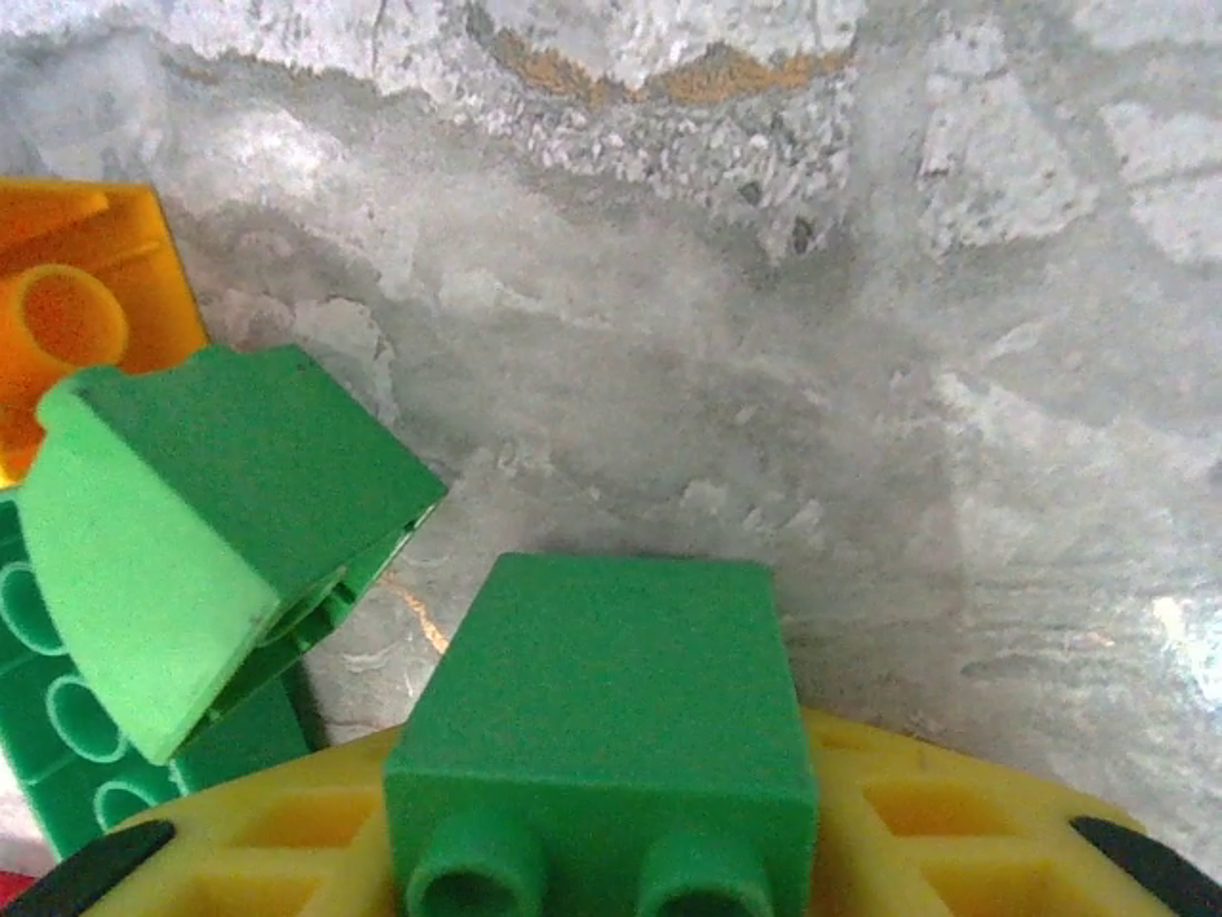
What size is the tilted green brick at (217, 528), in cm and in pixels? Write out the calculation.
True size ≈ 3.3 cm
Endpoints: (90, 371), (297, 627)
Size in the image = √((297 − 90)² + (627 − 371)²) = 329 px
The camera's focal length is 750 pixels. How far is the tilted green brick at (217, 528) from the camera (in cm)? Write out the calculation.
Depth = focal length × true size / size in the image = 750 × 3.3 / 329 = 7.5 cm
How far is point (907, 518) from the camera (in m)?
0.081
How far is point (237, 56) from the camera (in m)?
0.088
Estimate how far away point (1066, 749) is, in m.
0.083
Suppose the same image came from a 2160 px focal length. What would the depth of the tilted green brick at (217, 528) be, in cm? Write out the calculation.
Depth = focal length × true size / size in the image = 2160 × 3.3 / 329 = 21.7 cm
